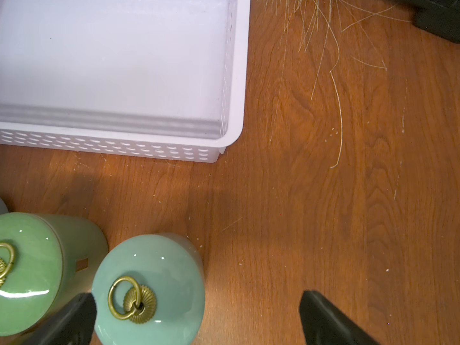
**How far are the gripper fingertips from the pale teal canister at x=158, y=260? Roughly is fine. Write numbers in words.**
six centimetres

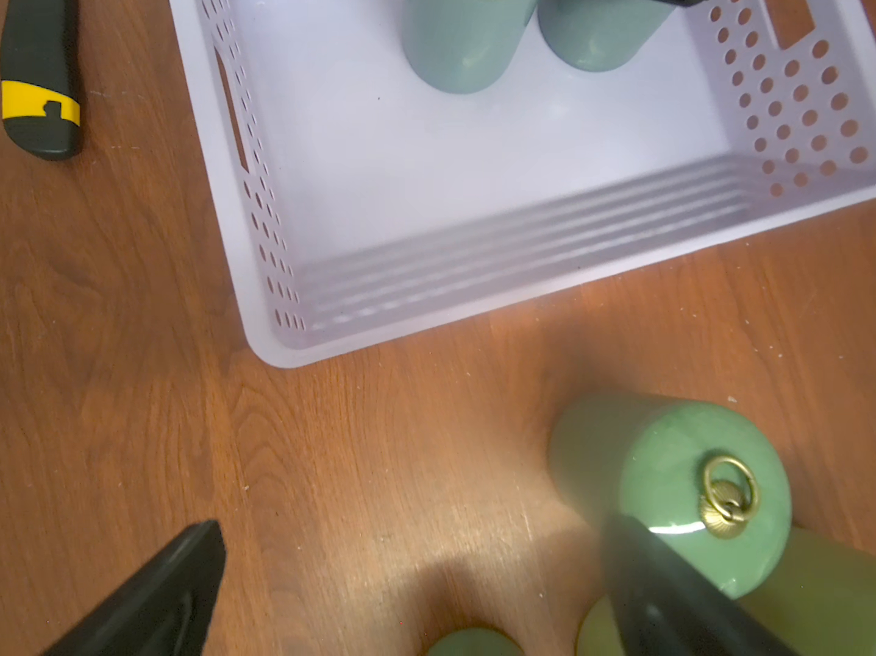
**How far are the gripper fingertips from the yellow utility knife at x=40, y=35? Roughly is fine. Write numbers in words.**
thirty-four centimetres

